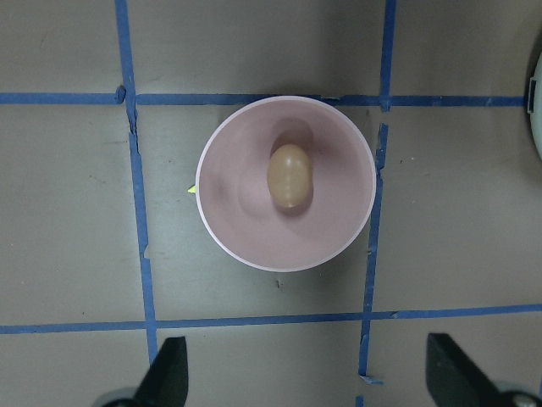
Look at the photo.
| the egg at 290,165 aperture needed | 1.6 inches |
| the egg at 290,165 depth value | 13.9 inches |
